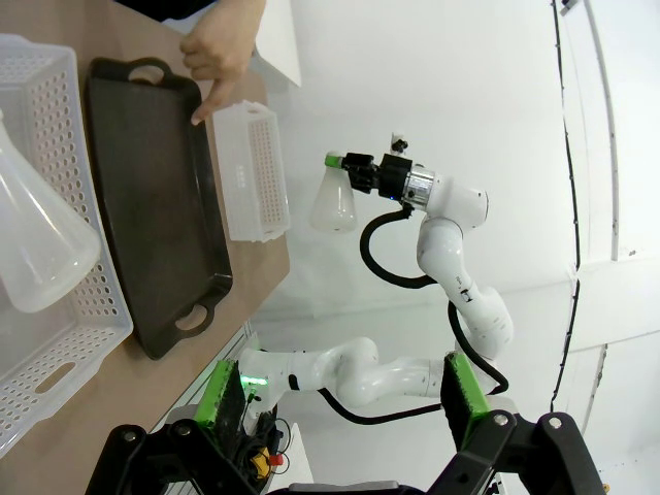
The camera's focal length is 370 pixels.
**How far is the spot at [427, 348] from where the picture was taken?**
1.75m.

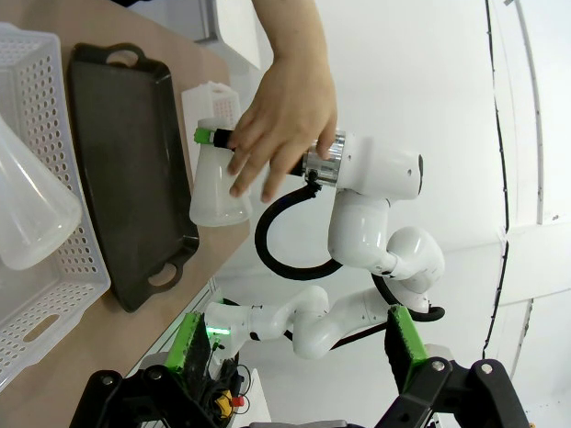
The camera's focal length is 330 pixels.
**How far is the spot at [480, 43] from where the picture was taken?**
1.34m.

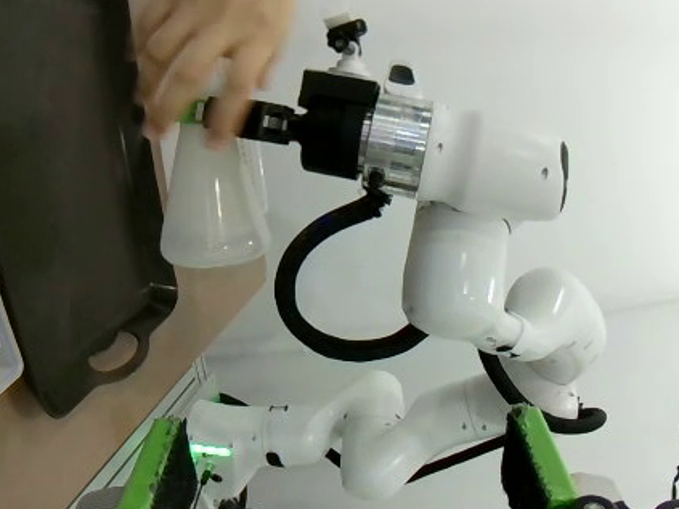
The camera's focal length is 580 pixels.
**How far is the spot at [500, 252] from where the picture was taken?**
0.52m.

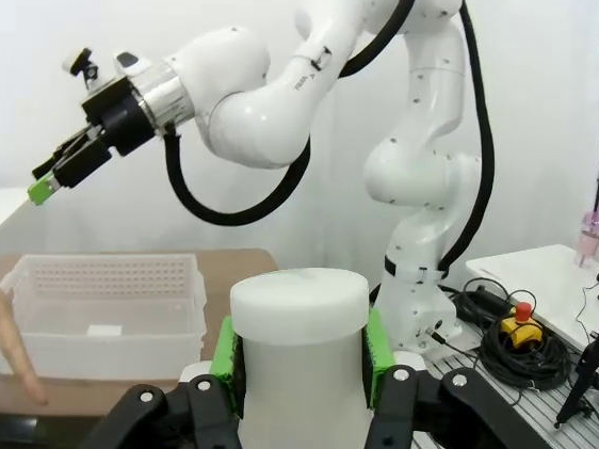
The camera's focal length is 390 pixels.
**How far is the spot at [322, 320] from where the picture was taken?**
0.12m.

